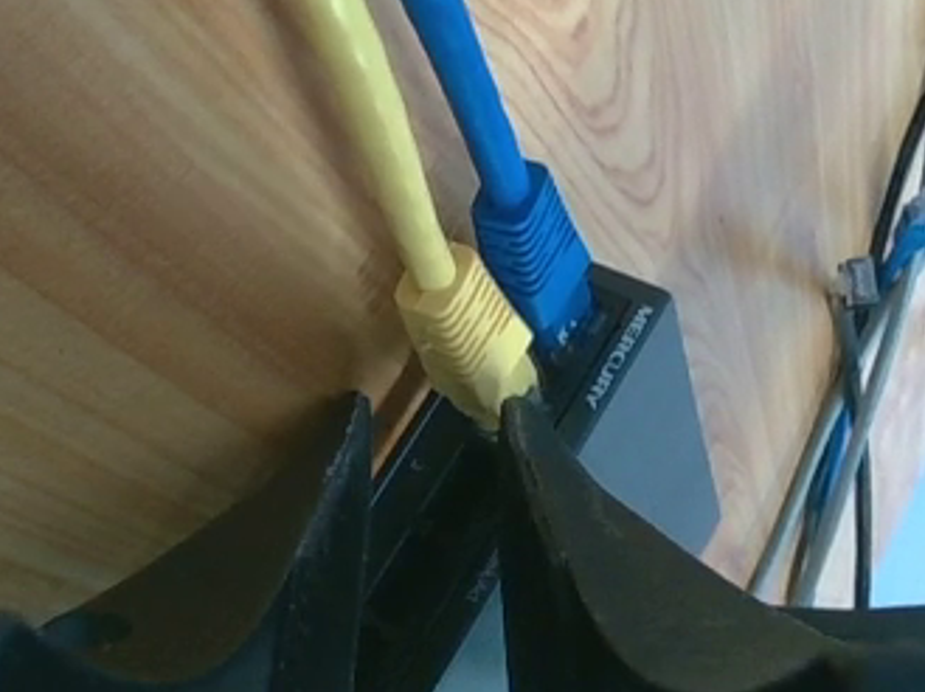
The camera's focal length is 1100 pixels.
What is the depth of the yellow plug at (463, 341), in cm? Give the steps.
True span ≈ 1.4 cm
Edges: (424, 369), (510, 309)
Span in pixels = √((510 - 424)² + (369 - 309)²) = 105 px
Distance from the camera = focal length · true span / span in pixels = 1100 · 1.4 / 105 = 14.7 cm
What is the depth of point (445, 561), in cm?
15.1
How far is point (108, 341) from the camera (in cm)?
10.9
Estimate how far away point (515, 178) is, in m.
0.13
